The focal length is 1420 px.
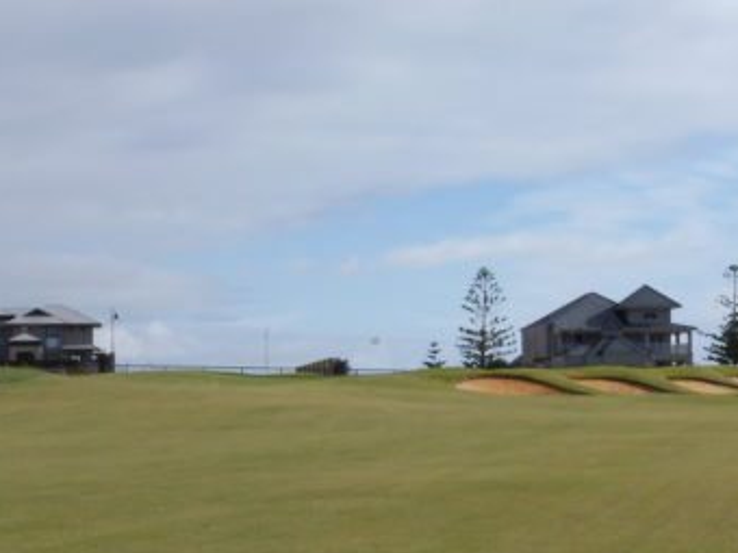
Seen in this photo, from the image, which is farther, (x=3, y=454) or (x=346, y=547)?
(x=3, y=454)

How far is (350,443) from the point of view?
88.1ft

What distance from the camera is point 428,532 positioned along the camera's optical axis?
1489 cm

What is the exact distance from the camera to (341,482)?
65.5 ft

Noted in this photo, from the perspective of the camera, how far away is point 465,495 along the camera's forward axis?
58.8 feet

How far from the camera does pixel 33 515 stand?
17.1 metres

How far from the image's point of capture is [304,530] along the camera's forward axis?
15225mm

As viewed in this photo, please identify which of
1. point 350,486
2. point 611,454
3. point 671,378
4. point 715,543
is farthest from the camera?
point 671,378

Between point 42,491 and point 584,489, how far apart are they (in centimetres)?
752

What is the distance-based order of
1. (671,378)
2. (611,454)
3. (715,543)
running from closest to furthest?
(715,543)
(611,454)
(671,378)

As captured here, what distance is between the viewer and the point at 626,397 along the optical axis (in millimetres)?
47573

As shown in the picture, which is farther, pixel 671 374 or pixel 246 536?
pixel 671 374

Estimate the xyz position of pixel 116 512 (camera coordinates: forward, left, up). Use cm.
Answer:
(1710, 304, -285)

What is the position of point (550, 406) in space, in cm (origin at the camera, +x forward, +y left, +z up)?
(3996, -513, -369)

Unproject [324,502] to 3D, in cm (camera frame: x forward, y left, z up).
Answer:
(1768, 56, -282)

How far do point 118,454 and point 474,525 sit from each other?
1233 cm

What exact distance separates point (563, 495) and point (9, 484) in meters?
8.33

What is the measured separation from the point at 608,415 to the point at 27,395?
56.7 ft

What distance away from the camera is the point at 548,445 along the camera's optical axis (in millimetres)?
25167

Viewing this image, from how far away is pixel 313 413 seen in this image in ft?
112

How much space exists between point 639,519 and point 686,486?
2.97m

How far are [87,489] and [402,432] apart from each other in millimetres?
10216

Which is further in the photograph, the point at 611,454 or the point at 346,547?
the point at 611,454
